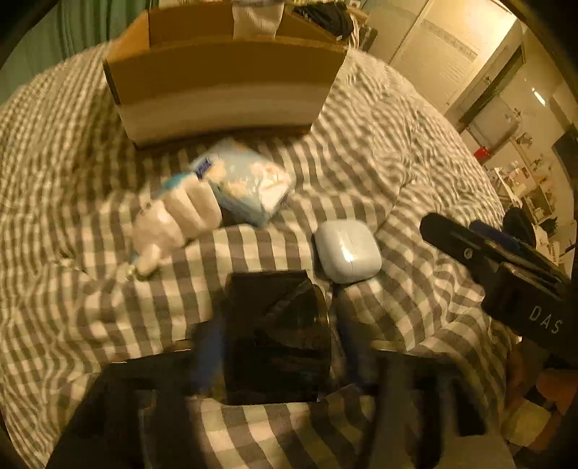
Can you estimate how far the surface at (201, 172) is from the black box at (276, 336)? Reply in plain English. Around 12.1 centimetres, point to point.
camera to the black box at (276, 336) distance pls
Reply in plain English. 9.3 centimetres.
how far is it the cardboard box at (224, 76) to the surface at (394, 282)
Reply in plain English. Straight line: 18.7 centimetres.
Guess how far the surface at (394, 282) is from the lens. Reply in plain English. 13.7 centimetres, roughly.
